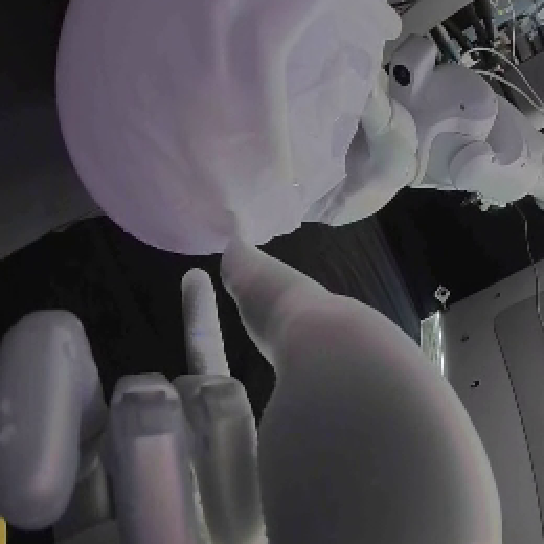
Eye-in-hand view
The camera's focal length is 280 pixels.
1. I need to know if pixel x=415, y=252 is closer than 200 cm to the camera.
no
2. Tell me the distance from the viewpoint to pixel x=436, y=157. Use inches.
10.6 in
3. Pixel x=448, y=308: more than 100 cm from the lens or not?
yes
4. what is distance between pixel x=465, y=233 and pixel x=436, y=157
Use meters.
2.787 m
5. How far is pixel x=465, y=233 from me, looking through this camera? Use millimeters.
2451 mm
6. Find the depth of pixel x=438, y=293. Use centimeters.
279.6 cm
